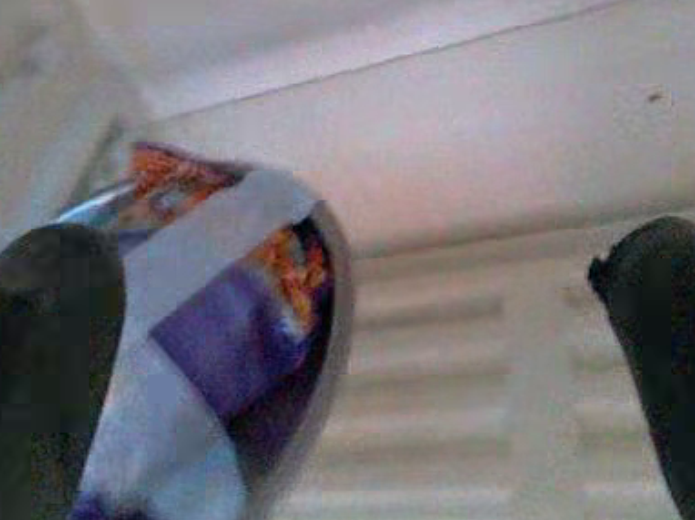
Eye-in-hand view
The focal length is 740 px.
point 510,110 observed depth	31.2 cm
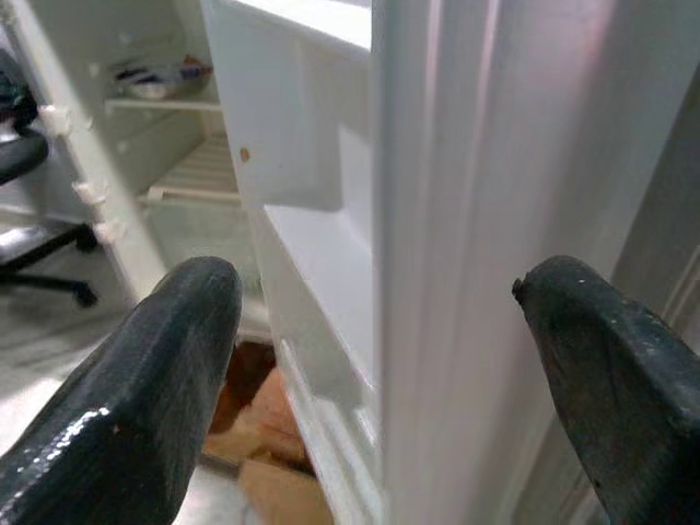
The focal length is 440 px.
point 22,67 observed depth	61.3 cm
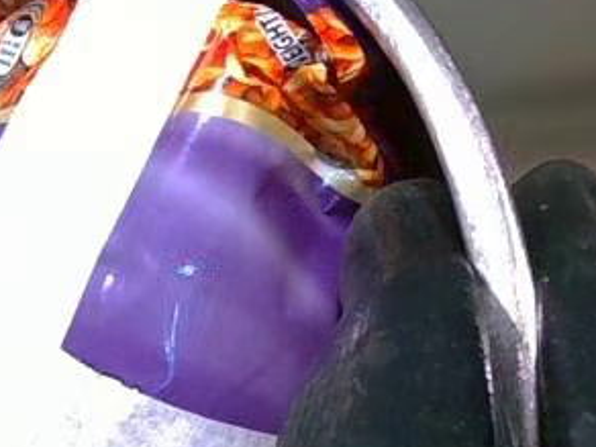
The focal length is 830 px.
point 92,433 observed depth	9.5 cm
